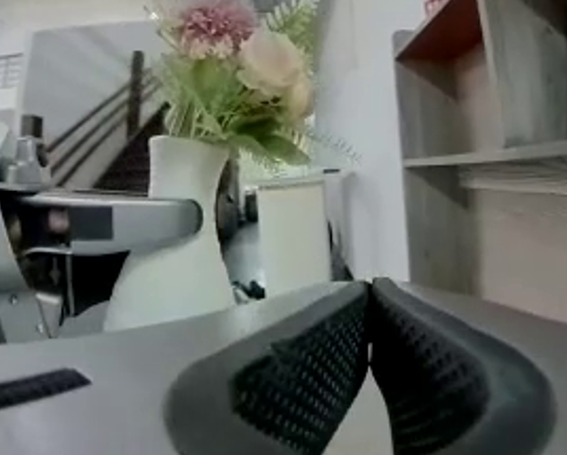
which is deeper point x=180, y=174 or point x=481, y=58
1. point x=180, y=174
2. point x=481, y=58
2.
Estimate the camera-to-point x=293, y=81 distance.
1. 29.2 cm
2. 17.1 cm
2.
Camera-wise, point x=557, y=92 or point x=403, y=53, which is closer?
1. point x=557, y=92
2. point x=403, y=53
1.
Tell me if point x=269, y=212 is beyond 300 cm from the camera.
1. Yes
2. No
2.
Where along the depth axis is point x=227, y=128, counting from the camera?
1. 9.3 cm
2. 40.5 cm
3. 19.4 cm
3.
